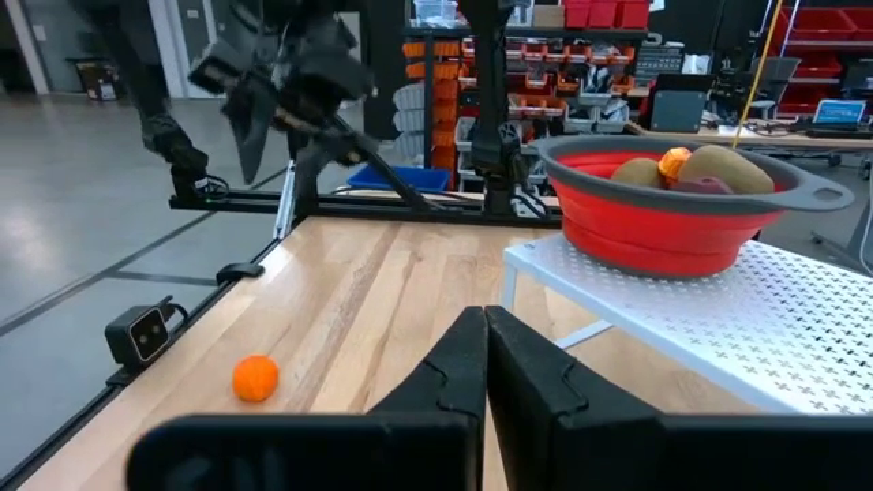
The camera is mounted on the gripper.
[request] Check whether the small round orange toy fruit @ (255,370) measures more than 24 millimetres from side to side.
[reply] yes
[request] How far back from the lens is the small round orange toy fruit @ (255,370)?
[reply] The small round orange toy fruit @ (255,370) sits about 403 millimetres away.
